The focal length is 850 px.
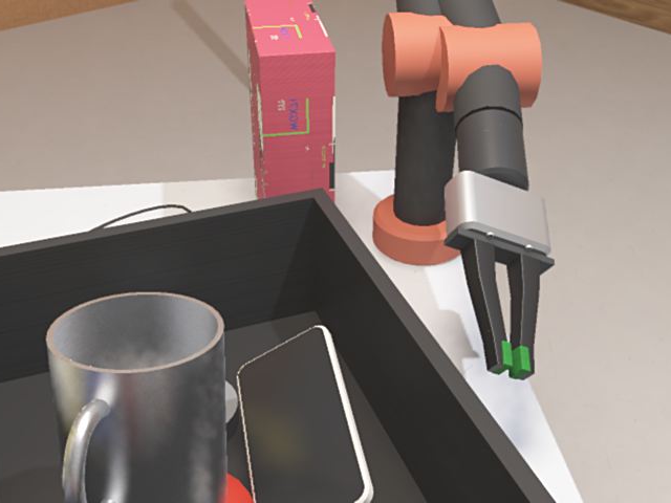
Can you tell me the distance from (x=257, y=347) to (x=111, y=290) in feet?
0.426

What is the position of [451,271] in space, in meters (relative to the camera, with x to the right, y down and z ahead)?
(0.111, 0.020, 0.816)

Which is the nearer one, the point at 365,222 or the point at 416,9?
the point at 416,9

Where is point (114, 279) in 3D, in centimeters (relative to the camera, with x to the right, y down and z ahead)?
(-17.3, 2.2, 66.8)

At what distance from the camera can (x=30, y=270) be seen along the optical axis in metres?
0.637

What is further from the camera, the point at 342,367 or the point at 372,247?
the point at 372,247

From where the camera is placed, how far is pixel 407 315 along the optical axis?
56.6 cm

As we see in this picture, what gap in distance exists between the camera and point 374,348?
624 millimetres

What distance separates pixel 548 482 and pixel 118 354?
313mm

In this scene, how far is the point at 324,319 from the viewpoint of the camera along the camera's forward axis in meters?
0.736

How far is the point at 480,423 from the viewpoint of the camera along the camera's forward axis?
48.4 cm

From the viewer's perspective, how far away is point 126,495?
0.436 m

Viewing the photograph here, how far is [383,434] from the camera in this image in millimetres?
636

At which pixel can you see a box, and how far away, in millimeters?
(290,97), 718 millimeters

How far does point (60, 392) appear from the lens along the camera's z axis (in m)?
0.430

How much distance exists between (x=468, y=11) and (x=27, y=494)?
1.666 feet

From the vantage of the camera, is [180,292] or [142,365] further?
[180,292]

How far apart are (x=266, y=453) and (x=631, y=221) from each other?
76.15 inches
